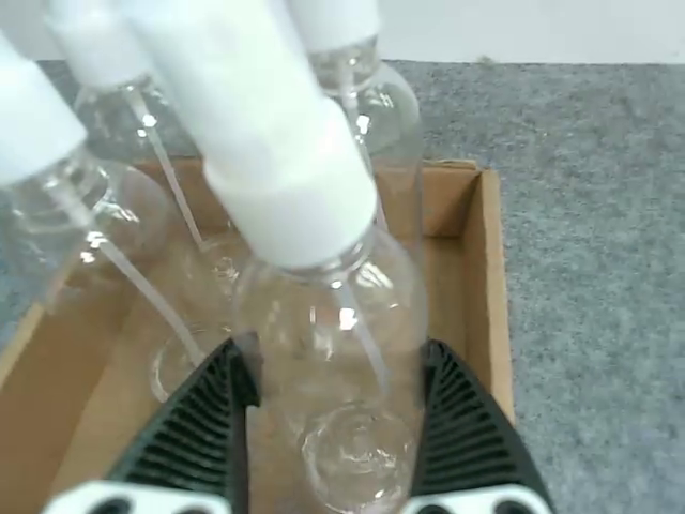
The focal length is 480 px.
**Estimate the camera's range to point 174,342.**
19.2 cm.

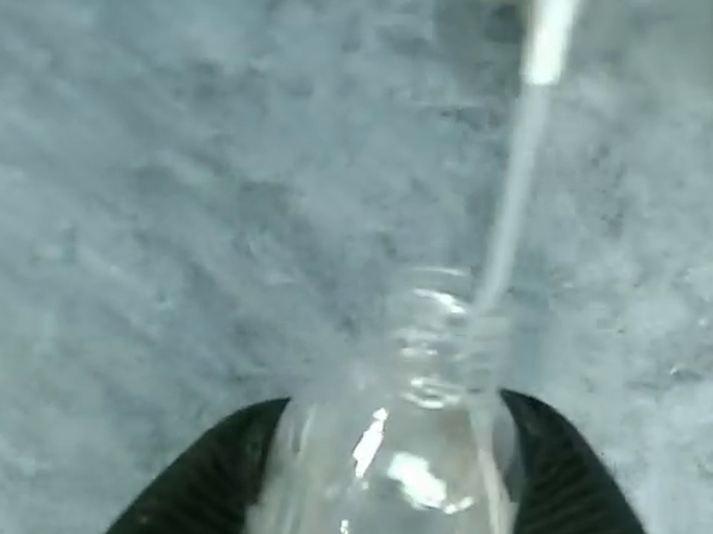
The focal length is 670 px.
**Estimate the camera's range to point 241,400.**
12.3 cm.

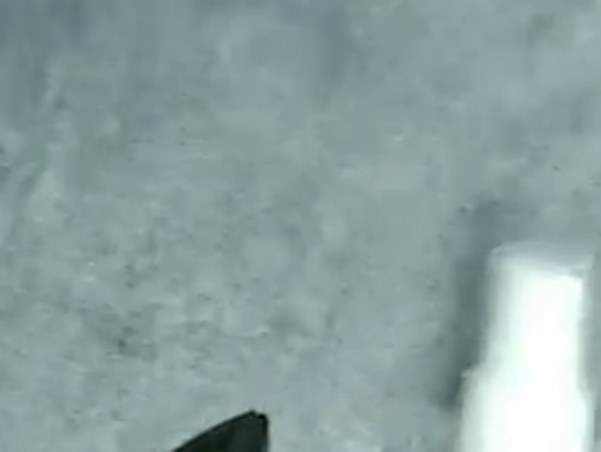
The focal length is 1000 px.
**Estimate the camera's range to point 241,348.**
19.5 cm.

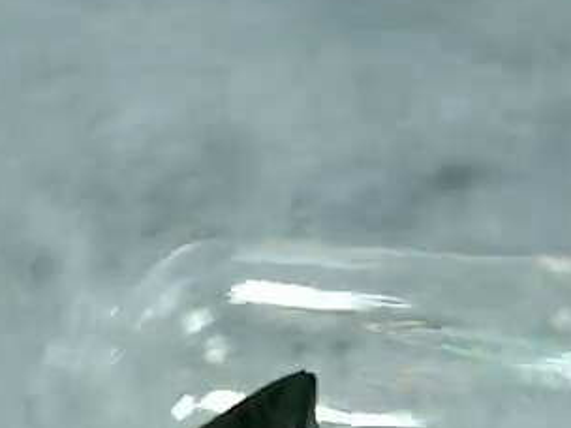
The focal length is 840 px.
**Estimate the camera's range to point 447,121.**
16.8 cm.

